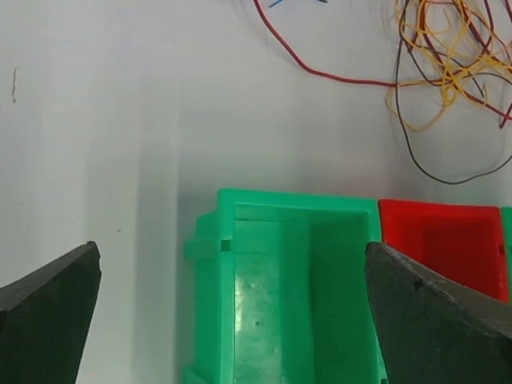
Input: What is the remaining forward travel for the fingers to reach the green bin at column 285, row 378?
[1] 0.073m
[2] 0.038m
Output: [2] 0.038m
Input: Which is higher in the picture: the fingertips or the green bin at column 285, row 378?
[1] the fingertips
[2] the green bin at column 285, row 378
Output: [1] the fingertips
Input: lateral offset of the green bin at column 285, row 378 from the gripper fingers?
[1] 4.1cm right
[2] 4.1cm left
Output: [1] 4.1cm right
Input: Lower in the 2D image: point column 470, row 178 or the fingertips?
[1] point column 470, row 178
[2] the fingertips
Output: [2] the fingertips
